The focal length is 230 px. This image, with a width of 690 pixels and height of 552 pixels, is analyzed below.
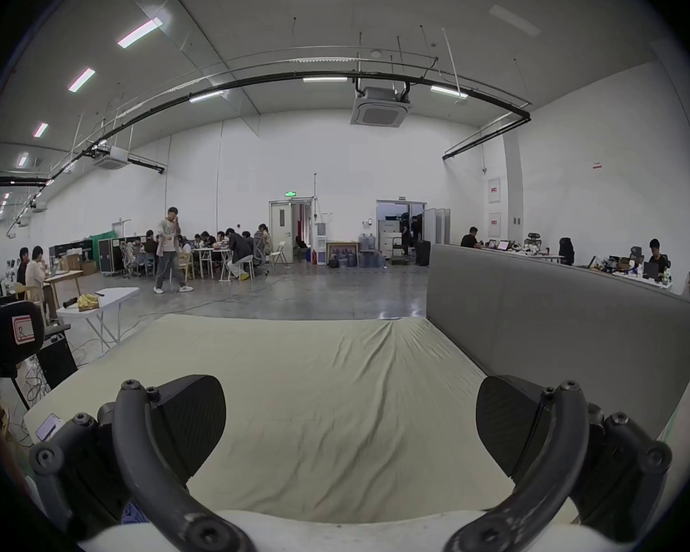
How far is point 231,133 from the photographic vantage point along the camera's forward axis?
19.797ft

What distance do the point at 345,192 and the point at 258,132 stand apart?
11.928ft

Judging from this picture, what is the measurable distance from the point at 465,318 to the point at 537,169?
730.8 centimetres

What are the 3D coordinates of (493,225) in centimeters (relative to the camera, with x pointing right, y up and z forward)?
(510.0, 172.0, 652.4)

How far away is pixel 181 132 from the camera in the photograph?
583.2 centimetres

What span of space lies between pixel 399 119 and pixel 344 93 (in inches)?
117.73

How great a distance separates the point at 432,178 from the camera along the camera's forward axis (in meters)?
6.628

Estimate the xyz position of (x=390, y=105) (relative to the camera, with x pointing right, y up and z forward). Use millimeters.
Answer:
(751, 2863, 3024)

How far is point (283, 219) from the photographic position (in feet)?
22.168

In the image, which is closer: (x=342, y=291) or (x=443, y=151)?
(x=342, y=291)

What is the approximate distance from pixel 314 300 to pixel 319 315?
2.237 ft

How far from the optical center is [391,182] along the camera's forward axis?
6623 mm

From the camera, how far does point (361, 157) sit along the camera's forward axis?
643.0 centimetres

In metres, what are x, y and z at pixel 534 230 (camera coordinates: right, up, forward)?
(5.843, 1.361, 5.207)

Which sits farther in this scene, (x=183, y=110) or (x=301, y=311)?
(x=183, y=110)

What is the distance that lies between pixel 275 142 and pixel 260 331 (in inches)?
274.33

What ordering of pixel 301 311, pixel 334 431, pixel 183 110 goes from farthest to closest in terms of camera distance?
pixel 183 110
pixel 301 311
pixel 334 431

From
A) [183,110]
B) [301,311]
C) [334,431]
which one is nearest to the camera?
[334,431]

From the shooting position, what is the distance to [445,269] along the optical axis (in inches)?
47.66

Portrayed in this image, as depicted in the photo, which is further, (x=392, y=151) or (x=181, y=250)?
(x=392, y=151)

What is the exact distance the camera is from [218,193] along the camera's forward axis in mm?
6441

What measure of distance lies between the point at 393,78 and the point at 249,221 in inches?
227.92

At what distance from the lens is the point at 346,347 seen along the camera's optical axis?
110.5 cm
